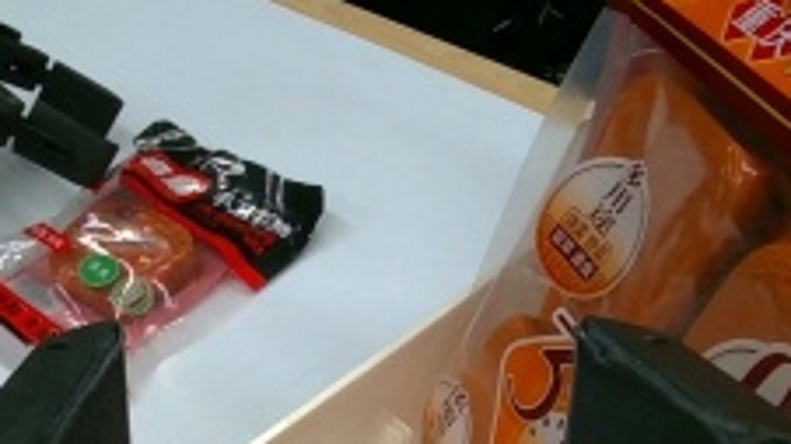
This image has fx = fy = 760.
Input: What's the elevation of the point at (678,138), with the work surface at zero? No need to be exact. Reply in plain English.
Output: Relative to the work surface, the height of the point at (678,138) is 14 cm.
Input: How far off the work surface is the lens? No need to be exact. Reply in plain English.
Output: The lens's height over the work surface is 23 cm.
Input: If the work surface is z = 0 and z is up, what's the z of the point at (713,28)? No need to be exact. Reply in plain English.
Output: The point at (713,28) is 16 cm above the work surface.
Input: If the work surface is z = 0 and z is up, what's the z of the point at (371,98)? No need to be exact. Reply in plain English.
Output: Relative to the work surface, the height of the point at (371,98) is 0 cm.
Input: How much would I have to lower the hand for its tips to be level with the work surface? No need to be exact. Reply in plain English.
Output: To bring its tips level with the work surface, the hand must descend 14 cm.
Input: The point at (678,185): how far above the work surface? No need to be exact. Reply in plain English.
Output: The point at (678,185) is 13 cm above the work surface.
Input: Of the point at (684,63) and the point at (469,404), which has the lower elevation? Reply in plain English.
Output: Of the point at (684,63) and the point at (469,404), the point at (469,404) is lower.
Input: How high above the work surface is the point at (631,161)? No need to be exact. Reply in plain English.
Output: The point at (631,161) is 13 cm above the work surface.
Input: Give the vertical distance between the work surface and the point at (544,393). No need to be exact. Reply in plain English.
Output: Measured up from the work surface, the point at (544,393) is at 8 cm.
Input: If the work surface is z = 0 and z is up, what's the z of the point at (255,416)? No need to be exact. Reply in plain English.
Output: Measured up from the work surface, the point at (255,416) is at 0 cm.
